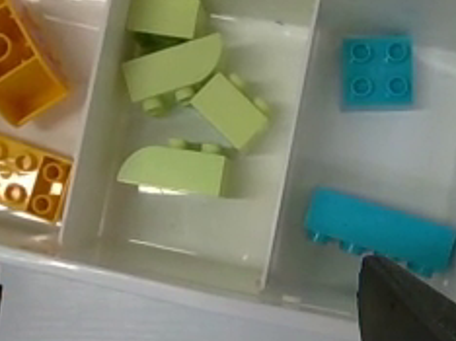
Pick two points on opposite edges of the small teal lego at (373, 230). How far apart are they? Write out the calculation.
Real size ≈ 6.4 cm
Endpoints: (308, 210), (453, 256)
Apparent size = sqrt((453 - 308)^2 + (256 - 210)^2) = 152 px
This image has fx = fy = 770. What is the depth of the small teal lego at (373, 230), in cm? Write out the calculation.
Depth = focal length * real size / apparent size = 770 * 6.4 / 152 = 32.4 cm
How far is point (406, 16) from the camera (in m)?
0.33
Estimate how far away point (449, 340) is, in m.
0.10
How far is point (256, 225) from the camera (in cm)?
36.9
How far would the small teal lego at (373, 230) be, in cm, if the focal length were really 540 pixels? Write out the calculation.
Depth = focal length * real size / apparent size = 540 * 6.4 / 152 = 22.7 cm
